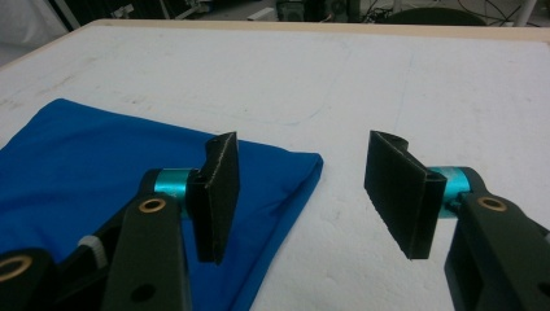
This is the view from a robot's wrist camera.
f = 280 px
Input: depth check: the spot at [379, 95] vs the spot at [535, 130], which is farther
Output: the spot at [379, 95]
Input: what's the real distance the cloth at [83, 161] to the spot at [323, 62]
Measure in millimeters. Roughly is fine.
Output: about 282 mm
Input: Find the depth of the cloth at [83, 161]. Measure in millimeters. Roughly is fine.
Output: about 279 mm
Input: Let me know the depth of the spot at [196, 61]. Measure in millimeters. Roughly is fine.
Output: about 403 mm
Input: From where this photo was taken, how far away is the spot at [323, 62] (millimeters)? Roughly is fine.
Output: about 340 mm
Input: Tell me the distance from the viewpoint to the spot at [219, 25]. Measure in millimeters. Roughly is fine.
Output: about 492 mm
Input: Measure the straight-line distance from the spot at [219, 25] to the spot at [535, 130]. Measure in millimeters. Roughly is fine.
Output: about 455 mm
